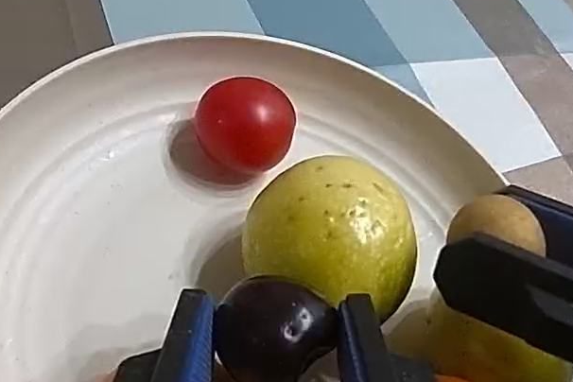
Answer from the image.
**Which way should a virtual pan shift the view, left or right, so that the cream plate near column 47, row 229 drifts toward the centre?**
left

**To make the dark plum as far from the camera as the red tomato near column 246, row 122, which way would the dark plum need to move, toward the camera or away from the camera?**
away from the camera

